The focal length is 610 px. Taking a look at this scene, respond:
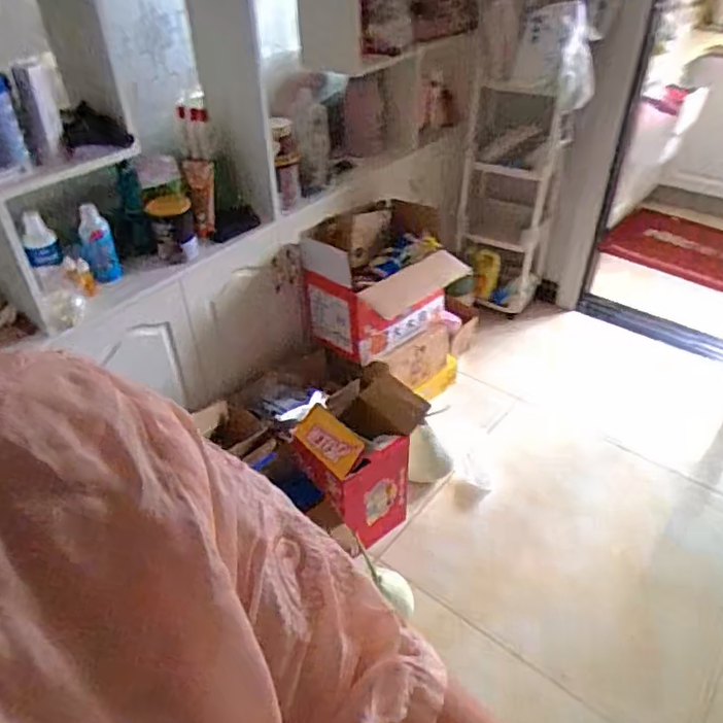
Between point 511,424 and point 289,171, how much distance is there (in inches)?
34.98

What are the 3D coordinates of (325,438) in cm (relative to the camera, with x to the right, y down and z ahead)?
(-7.5, 16.2, 128.0)

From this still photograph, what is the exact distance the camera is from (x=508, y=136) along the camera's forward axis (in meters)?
1.52

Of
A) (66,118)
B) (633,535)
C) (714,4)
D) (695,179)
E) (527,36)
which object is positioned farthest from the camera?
(695,179)

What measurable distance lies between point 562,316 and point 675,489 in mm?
580

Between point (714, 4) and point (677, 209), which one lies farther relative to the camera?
point (677, 209)

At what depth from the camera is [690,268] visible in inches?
73.84

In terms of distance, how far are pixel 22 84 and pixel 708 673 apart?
5.369 ft

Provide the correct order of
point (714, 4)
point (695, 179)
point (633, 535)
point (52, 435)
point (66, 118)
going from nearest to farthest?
point (52, 435), point (66, 118), point (633, 535), point (714, 4), point (695, 179)

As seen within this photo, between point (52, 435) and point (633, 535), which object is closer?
point (52, 435)

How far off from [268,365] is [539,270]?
2.679ft

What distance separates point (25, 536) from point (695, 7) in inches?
81.70

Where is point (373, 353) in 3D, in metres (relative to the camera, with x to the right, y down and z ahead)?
(0.030, -0.019, 1.521)

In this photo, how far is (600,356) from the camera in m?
1.84

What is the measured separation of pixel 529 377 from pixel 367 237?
2.212 feet

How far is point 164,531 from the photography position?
219 mm

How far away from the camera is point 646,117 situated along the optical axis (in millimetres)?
1665

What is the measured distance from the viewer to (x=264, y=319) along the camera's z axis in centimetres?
154.6

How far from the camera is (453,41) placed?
1.32 metres

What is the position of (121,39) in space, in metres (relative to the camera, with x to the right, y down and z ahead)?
(-0.455, -0.610, 1.146)

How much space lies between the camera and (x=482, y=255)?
1.74 metres

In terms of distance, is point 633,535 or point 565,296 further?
point 565,296

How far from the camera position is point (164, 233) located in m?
1.26
